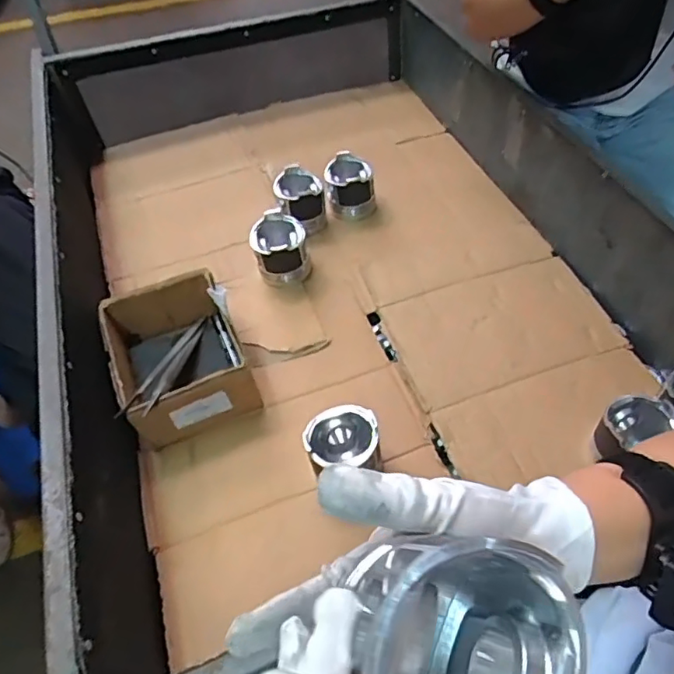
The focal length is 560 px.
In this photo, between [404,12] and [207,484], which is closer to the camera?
[207,484]

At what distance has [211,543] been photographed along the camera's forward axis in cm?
67.6

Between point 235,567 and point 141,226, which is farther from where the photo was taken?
point 141,226

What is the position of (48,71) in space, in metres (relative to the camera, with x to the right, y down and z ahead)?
(-0.519, -0.487, 1.104)

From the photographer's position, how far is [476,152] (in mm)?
1168

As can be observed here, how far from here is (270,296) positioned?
92.9 cm

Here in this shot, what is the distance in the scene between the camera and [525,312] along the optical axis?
84.9cm

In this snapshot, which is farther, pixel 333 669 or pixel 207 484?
pixel 207 484

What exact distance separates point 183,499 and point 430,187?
0.735m

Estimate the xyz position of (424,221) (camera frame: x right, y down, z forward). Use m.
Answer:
(0.166, -0.213, 1.028)

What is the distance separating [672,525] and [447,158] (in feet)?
3.314

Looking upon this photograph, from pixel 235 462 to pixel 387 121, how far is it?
34.18 inches

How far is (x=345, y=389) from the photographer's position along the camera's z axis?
79.0 cm

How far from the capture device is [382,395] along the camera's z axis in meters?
0.780

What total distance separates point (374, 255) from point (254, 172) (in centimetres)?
36.9

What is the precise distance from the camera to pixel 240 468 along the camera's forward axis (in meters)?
0.715

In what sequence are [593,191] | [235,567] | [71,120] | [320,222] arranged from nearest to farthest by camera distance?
1. [235,567]
2. [593,191]
3. [320,222]
4. [71,120]

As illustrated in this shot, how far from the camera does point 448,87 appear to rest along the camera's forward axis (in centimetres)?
116.2

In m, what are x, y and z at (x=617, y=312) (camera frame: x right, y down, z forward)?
(0.443, -0.040, 0.839)

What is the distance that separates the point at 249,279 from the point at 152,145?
0.471 meters

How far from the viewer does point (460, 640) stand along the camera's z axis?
24.1 centimetres

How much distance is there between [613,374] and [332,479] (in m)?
0.647

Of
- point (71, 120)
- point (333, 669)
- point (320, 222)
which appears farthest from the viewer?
point (71, 120)
